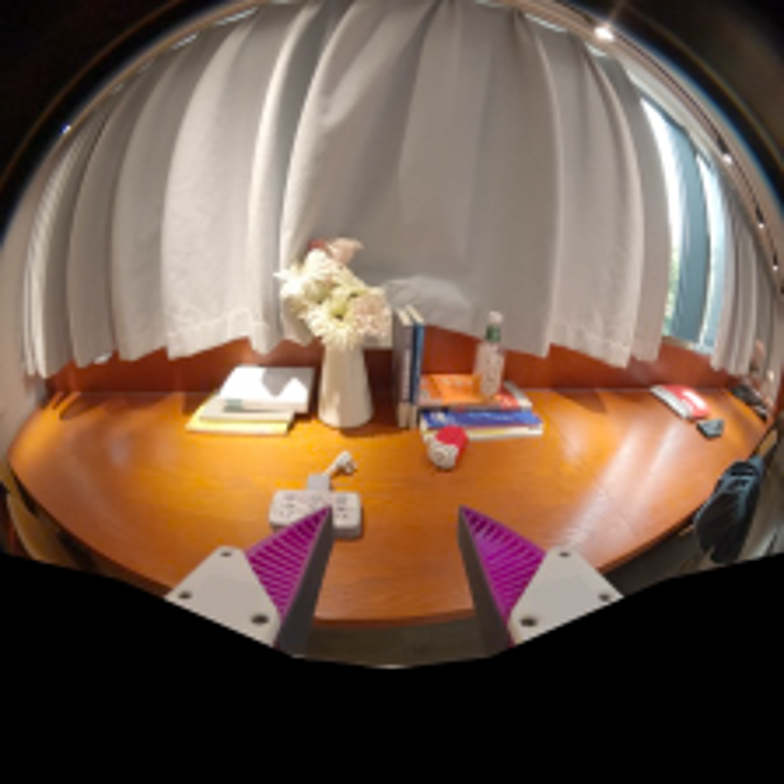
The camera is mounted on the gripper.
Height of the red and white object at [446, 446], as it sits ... 5.9 centimetres
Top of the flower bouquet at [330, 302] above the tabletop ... 38.1 centimetres
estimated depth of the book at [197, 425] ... 63.1 centimetres
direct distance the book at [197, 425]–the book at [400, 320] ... 54.2 centimetres
